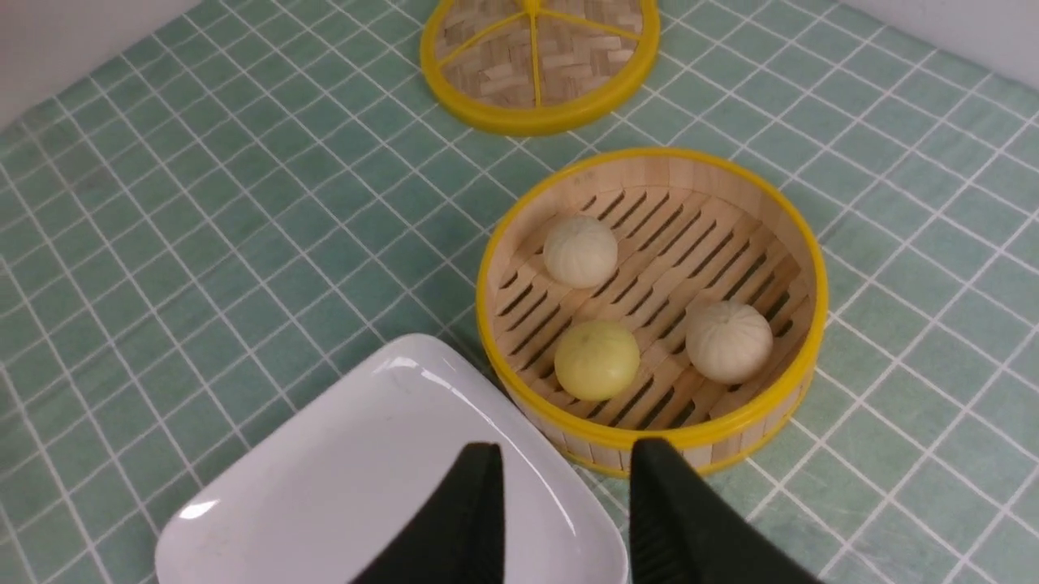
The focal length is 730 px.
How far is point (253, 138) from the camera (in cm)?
70.2
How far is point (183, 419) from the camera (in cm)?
55.0
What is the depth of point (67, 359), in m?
0.597
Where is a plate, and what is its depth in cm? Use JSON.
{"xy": [308, 505], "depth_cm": 49.2}
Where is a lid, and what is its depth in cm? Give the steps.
Location: (536, 63)
Endpoints: (422, 67), (651, 67)
Span in the image = 651 - 422 = 229 px
Real span ≈ 21.2 cm
Distance = focal length · real span / span in the image = 730 · 21.2 / 229 = 67.6 cm
